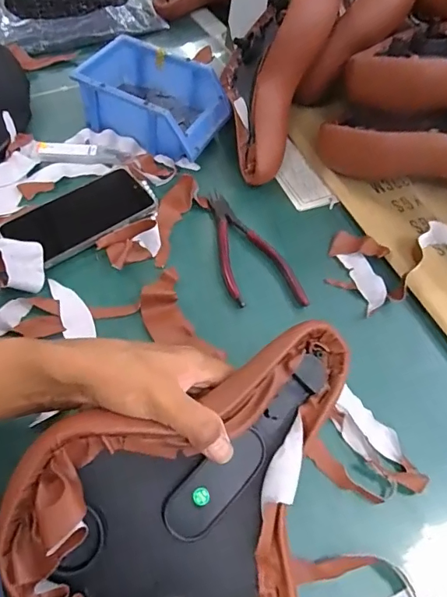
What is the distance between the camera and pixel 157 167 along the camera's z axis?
1.817 ft

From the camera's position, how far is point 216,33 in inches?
30.36

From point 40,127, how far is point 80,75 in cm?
9.8

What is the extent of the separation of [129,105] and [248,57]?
0.643 ft

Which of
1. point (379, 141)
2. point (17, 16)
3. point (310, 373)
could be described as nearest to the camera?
point (310, 373)

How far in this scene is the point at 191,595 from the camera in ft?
0.964

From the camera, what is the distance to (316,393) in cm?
31.6

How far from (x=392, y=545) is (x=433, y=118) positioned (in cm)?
44.7

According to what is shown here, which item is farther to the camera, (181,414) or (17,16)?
(17,16)

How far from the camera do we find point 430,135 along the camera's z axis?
1.575 ft

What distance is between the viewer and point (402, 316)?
49.1cm

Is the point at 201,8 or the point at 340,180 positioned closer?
the point at 340,180

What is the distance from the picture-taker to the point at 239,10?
2.292ft

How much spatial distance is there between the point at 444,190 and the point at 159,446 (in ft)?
1.591

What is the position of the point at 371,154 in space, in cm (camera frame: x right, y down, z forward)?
(15.7, -16.2, 50.9)

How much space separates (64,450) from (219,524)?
104 millimetres

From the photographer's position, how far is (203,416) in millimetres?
267

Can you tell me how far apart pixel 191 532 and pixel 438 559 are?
21.6 cm

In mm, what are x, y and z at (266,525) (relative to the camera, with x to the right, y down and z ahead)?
(21, 128, 285)

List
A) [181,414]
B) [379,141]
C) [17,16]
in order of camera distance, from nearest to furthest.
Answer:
[181,414], [379,141], [17,16]

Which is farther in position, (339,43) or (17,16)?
(17,16)

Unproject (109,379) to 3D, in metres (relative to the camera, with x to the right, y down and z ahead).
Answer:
(-0.072, 0.046, 0.274)

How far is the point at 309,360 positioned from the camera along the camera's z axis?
0.313 m
